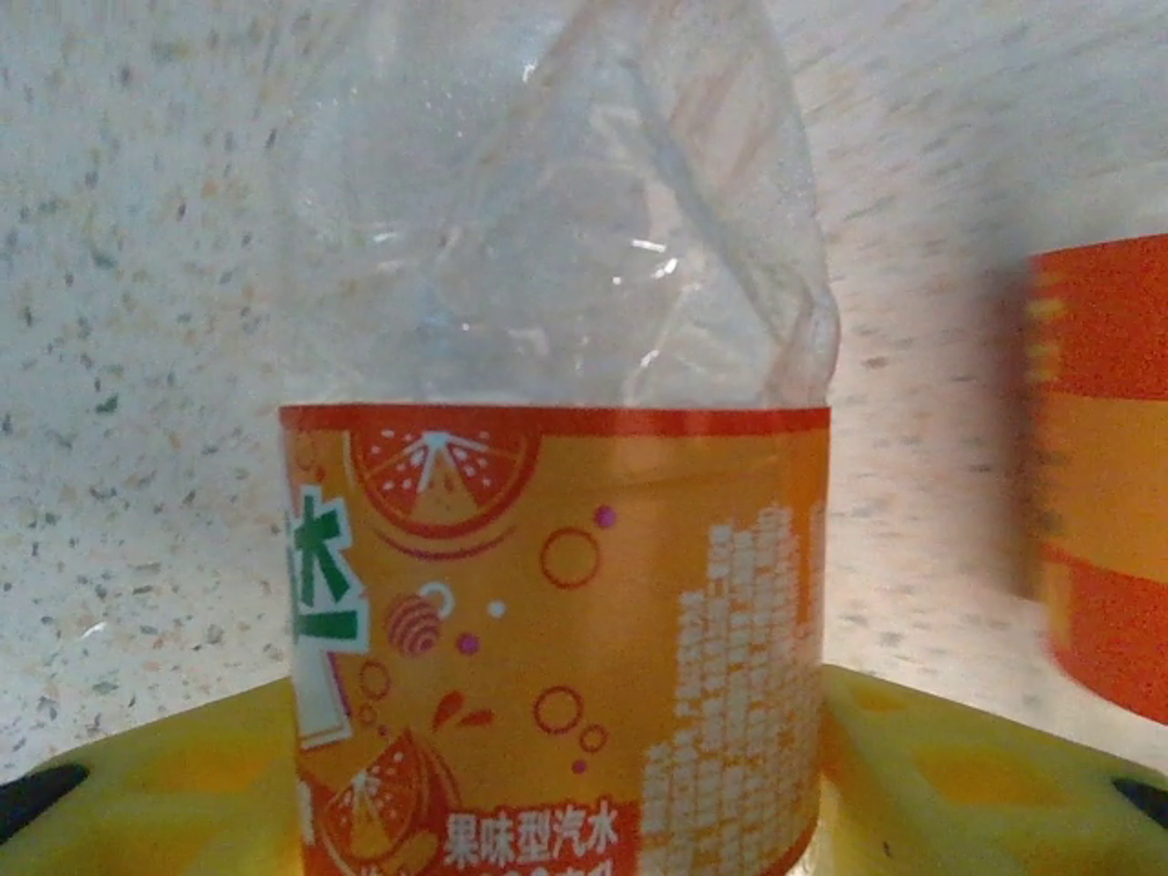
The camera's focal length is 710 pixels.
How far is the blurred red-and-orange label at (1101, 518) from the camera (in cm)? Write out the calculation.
Actual span ≈ 7.5 cm
Edges: (1101, 245), (1101, 696)
Apparent span = 696 − 245 = 451 px
Distance from the camera = focal length × actual span / apparent span = 710 × 7.5 / 451 = 11.8 cm
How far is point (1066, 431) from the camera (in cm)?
11.8
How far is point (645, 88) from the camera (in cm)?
13.2
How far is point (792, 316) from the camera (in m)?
0.138
